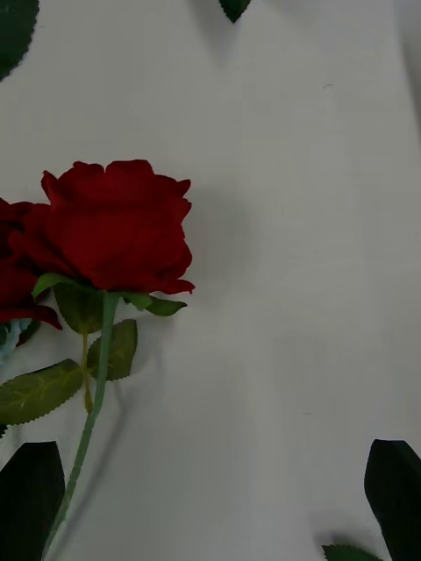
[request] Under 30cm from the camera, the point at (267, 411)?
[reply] Yes
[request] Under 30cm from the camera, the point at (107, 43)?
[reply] Yes
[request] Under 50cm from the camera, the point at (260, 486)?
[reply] Yes
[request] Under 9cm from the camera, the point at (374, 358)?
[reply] No
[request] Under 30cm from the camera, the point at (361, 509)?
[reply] Yes
